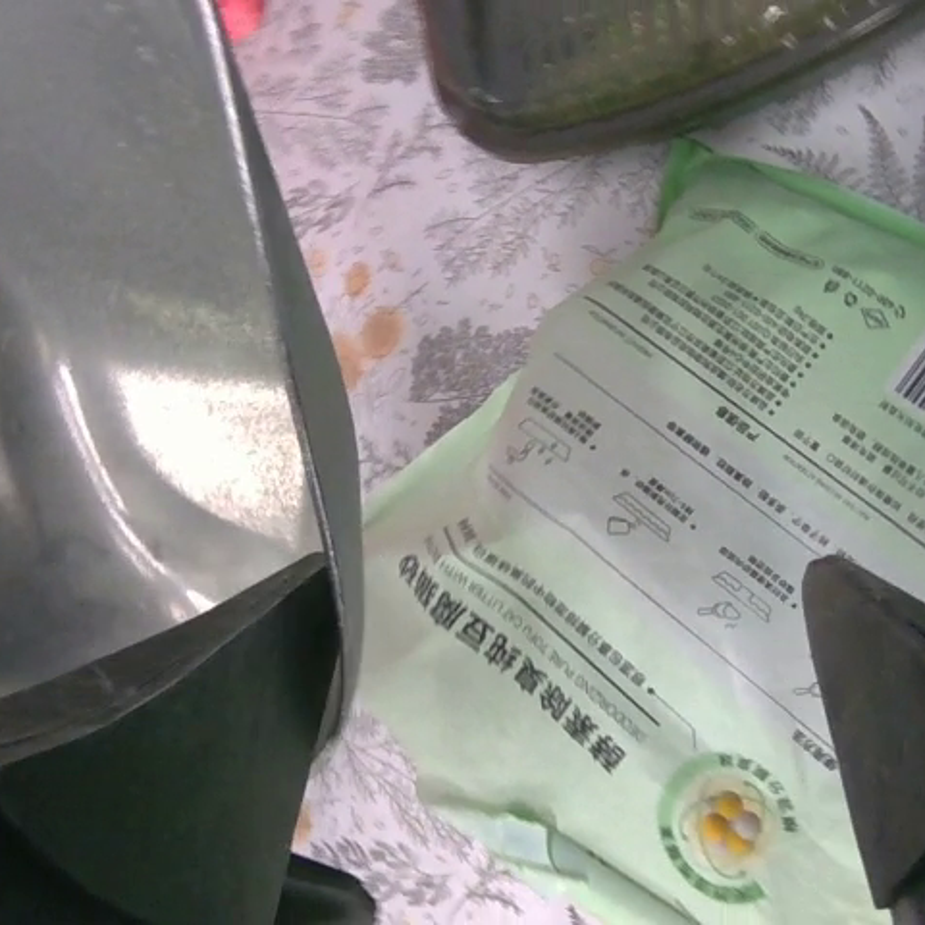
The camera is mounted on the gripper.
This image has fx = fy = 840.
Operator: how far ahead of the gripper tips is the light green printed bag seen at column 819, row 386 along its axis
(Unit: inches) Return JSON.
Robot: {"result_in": 5.3}
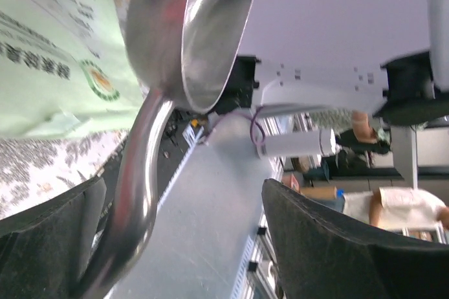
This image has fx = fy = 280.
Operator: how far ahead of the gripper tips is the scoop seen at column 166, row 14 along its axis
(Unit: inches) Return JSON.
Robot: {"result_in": 1.2}
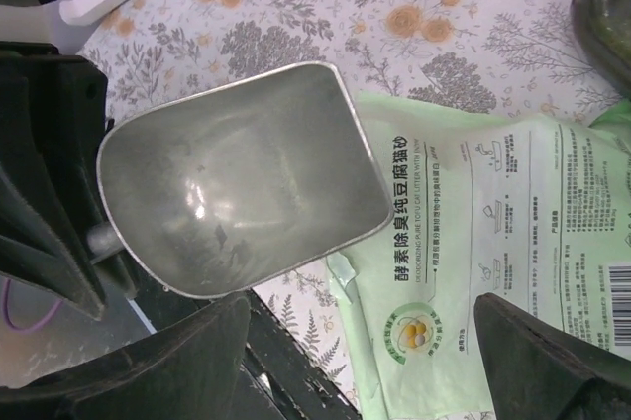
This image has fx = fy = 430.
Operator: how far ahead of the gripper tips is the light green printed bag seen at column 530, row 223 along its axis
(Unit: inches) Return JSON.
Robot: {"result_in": 5.7}
